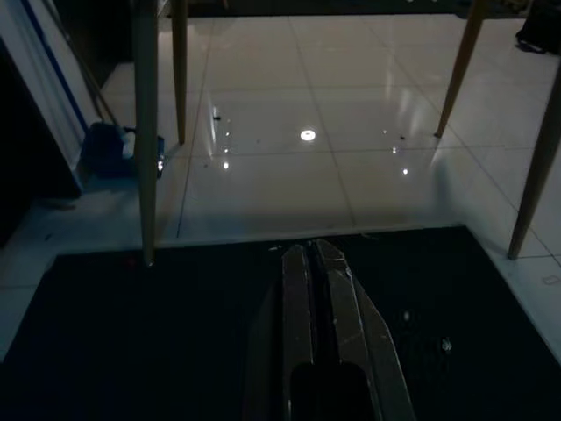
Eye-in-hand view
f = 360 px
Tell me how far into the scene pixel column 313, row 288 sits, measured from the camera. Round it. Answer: Approx. 8 centimeters.
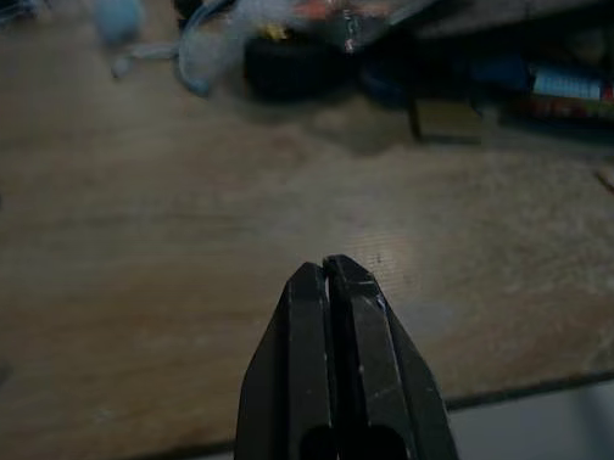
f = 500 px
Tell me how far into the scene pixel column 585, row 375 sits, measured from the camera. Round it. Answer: Approx. 19 centimeters.
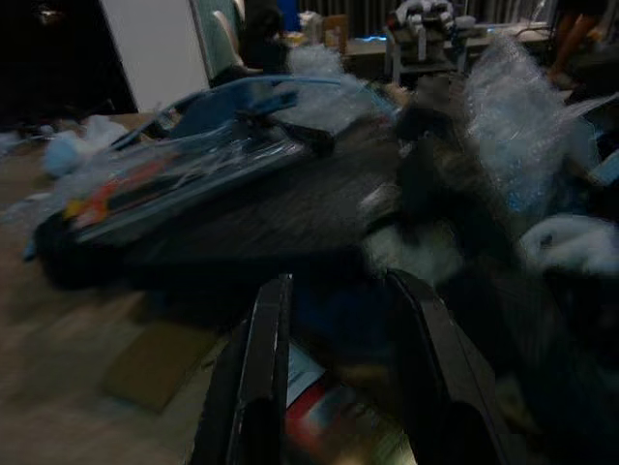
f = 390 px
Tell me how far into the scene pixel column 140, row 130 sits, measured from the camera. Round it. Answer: Approx. 38 centimeters.
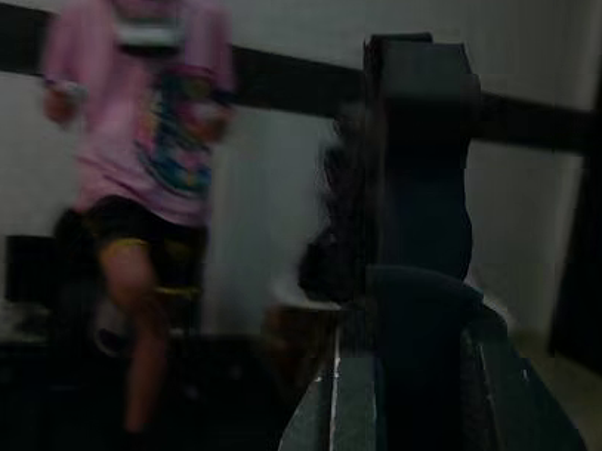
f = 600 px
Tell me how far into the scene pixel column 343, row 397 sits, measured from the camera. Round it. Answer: Approx. 8 centimeters.
